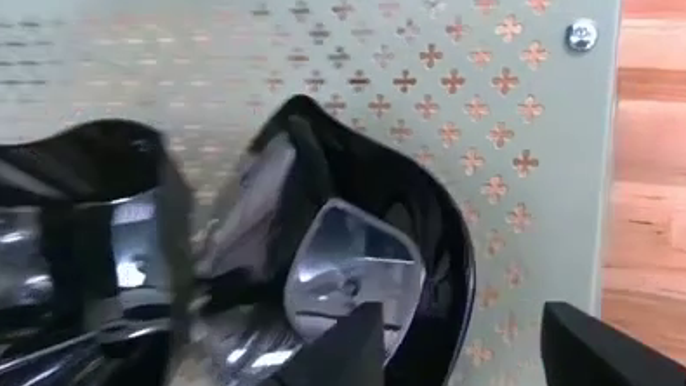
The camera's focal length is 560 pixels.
(1) Of the surface at (301, 374) and the wavy plate near (51, 251), which lies nearer to the camera?
a. the wavy plate near (51, 251)
b. the surface at (301, 374)
Solution: b.
(2) Give an estimate of the distance between the wavy plate near (51, 251) and the surface at (431, 272).
a. 146 millimetres
b. 299 millimetres
Solution: a.
(3) Which is farther away in this picture, the surface at (624, 126) or the surface at (47, 251)?
a. the surface at (624, 126)
b. the surface at (47, 251)
Solution: a.
(4) Is the surface at (431, 272) further back in the scene than the surface at (63, 355)?
a. Yes
b. No
Solution: b.
(5) Measure the straight-line distance from the surface at (624, 126) to the surface at (47, 251).
a. 523 millimetres
b. 1008 millimetres
c. 271 millimetres
Solution: c.
